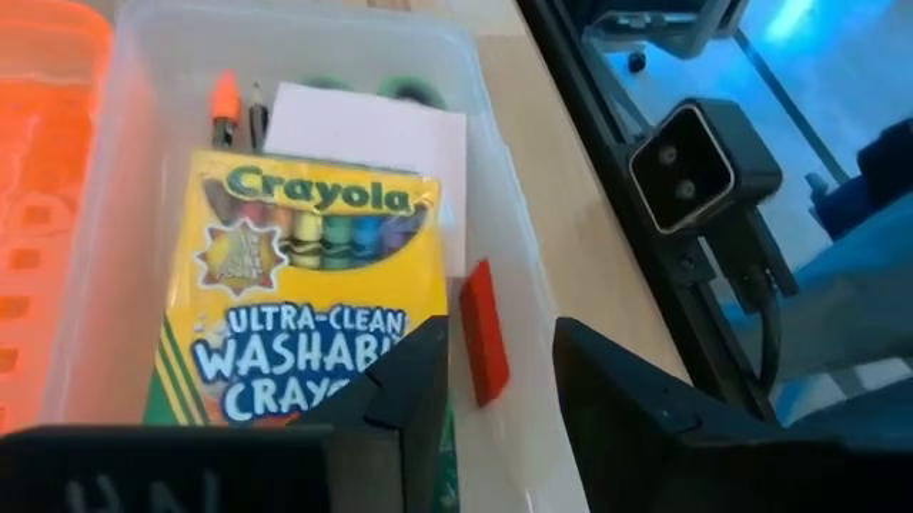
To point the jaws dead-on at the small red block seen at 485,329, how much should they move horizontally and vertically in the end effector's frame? 0.1 in to the left, 0.8 in down
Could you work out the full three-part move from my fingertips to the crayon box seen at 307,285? 2.0 in to the left, 0.3 in up, 0.5 in forward
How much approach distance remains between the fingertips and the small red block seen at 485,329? approx. 1.7 in
